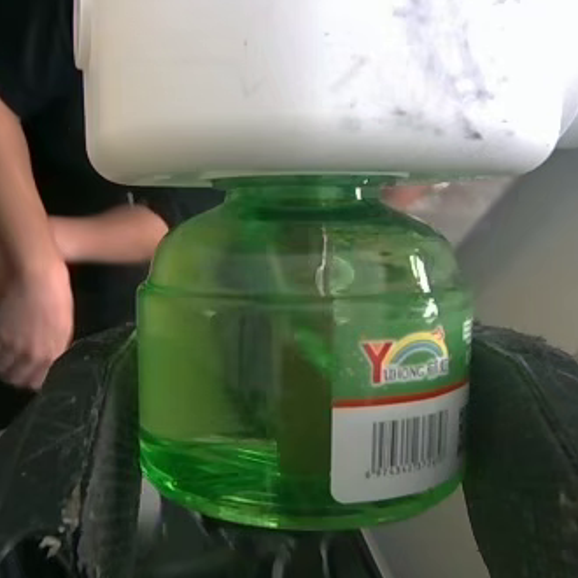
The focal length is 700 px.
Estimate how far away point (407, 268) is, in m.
0.08
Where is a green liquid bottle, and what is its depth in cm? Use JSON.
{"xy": [305, 314], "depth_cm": 7.3}
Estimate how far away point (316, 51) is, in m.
0.06
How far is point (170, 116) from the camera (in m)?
0.07
